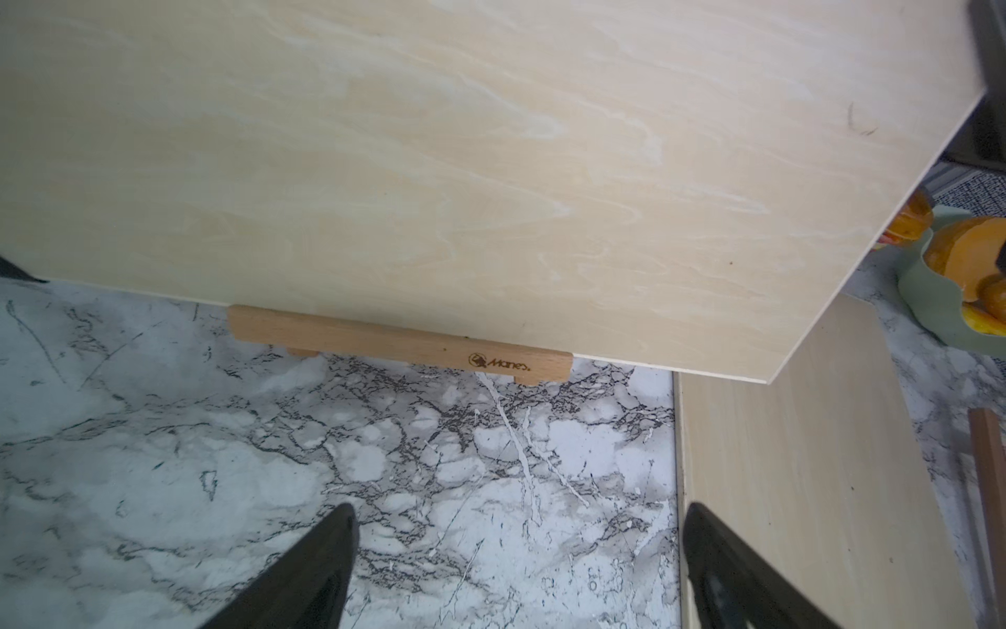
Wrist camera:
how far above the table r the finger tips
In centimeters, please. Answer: 15.4
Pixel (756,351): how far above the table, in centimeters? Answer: 10.9
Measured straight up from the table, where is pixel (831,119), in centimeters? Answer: 20.0
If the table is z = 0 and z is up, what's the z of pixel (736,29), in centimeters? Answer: 20.9
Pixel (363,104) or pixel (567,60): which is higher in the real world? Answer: pixel (567,60)
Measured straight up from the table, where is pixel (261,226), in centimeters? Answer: 10.0
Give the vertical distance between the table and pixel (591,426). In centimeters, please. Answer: 0.0
